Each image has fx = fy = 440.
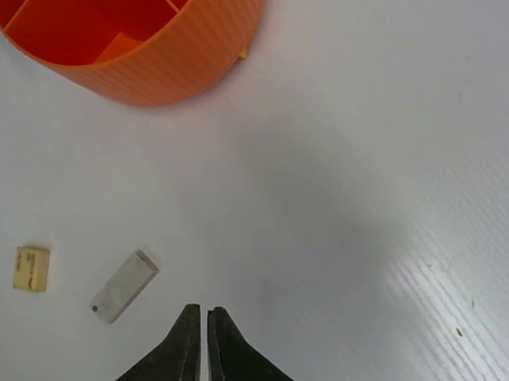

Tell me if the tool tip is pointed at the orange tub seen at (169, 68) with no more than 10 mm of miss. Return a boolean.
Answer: false
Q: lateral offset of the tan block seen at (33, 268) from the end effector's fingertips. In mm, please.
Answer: It's 130 mm to the left.
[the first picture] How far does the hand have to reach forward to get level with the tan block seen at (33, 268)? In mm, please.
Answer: 128 mm in the pointing direction.
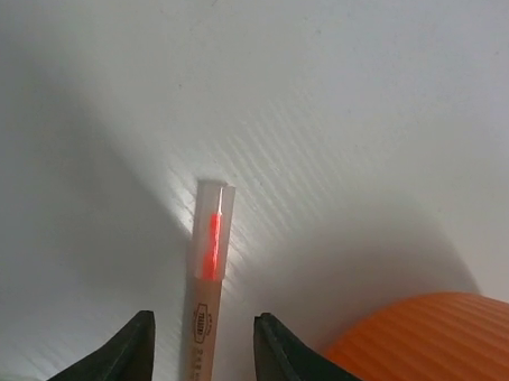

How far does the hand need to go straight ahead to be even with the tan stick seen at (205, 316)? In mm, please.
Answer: 22 mm forward.
